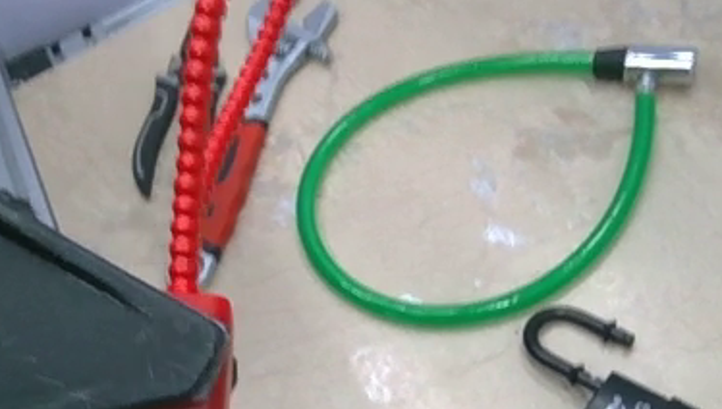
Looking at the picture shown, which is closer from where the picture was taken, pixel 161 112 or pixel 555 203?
pixel 555 203

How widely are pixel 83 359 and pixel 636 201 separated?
43.3 cm

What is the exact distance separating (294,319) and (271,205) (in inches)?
3.40

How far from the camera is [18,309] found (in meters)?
0.122

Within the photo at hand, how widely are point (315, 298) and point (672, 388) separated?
0.203 m

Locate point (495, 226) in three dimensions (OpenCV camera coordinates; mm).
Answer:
(78, 15, 513)

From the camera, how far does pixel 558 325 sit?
0.470m

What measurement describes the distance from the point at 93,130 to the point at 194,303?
1.693ft

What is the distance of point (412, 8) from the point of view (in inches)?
24.59

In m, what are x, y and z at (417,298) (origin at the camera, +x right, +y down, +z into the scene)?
(0.032, 0.056, 0.494)

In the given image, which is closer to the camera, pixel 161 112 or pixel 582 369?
pixel 582 369

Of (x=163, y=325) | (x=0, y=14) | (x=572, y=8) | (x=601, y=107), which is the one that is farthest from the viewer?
(x=0, y=14)

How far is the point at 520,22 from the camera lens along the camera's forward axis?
0.599 m

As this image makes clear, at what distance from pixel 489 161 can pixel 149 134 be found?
23.6 cm

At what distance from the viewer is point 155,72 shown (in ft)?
2.097

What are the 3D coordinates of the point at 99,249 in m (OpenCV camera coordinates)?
(-0.177, 0.031, 0.554)

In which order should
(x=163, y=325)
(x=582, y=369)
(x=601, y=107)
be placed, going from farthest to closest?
(x=601, y=107) > (x=582, y=369) > (x=163, y=325)

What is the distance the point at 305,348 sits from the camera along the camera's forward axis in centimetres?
48.8

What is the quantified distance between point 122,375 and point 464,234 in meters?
0.403

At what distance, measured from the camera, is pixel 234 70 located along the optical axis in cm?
62.4

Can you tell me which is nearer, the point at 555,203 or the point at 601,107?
the point at 555,203

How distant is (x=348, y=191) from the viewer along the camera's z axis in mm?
545

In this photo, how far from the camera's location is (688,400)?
0.436 meters
